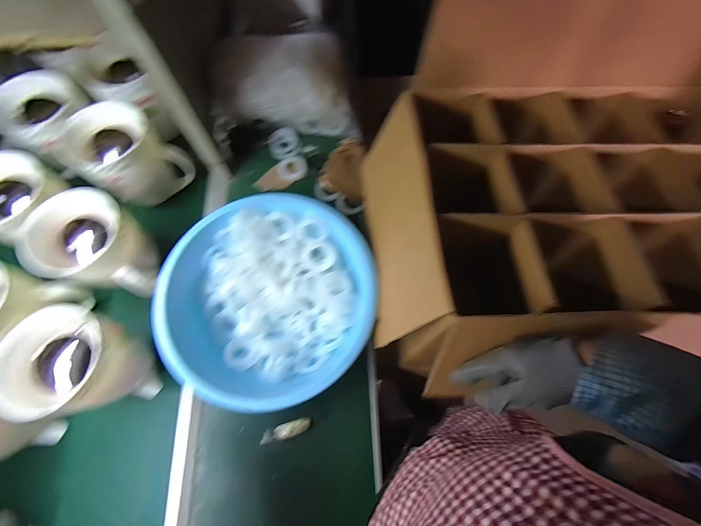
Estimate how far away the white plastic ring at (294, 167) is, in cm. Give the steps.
Edge pixels: (276, 167), (308, 167)
Actual size ≈ 7.9 cm
Size in the image = 308 − 276 = 32 px
Focal length ≈ 310 px
Distance from the camera = focal length × actual size ÷ size in the image = 310 × 7.9 ÷ 32 = 76.5 cm
